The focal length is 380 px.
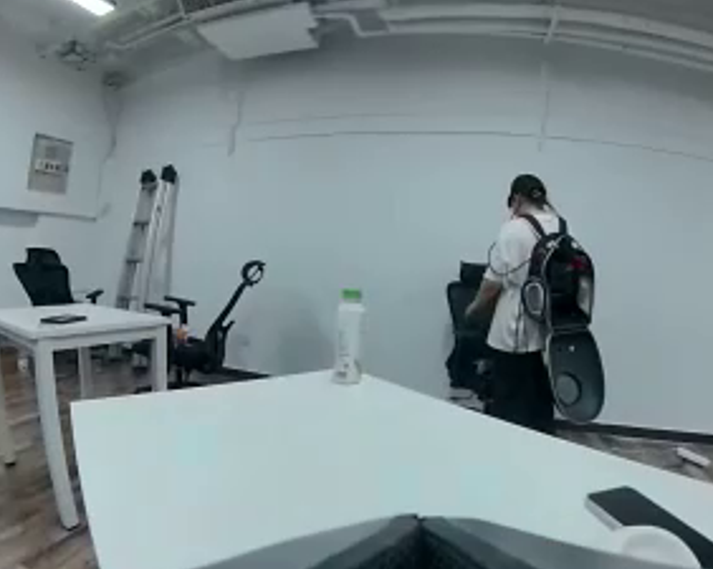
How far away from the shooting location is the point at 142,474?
1.205 feet

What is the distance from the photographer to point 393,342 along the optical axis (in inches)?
117.40

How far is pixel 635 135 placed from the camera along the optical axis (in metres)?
2.382

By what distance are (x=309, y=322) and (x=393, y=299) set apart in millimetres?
748

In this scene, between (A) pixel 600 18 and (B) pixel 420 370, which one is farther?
(B) pixel 420 370

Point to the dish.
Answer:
[658,552]

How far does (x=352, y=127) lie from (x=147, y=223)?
7.167 ft

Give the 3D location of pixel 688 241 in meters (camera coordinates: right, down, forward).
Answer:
(2.434, -0.399, 2.217)

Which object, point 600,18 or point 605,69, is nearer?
point 600,18

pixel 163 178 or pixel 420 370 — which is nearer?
pixel 420 370

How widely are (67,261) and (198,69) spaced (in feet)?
7.996

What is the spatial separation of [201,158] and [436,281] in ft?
8.437

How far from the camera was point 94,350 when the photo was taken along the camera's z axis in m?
3.668

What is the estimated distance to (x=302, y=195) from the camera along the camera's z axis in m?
3.270

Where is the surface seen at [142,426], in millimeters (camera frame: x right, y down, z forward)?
(-309, 192, 495)

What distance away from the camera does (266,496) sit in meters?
0.356

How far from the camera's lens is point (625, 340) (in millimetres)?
2369

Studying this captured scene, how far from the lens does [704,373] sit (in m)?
2.129
